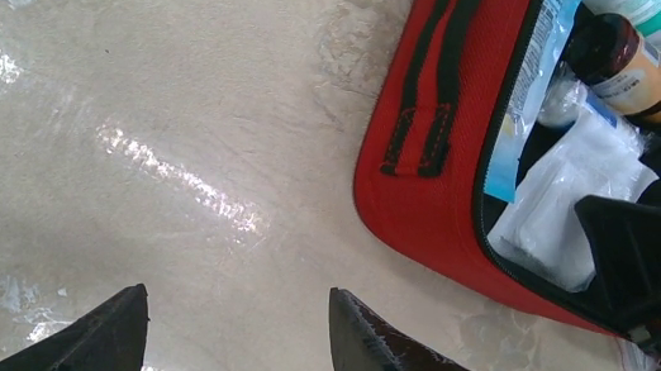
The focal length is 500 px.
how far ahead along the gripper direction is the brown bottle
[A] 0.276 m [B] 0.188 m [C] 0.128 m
B
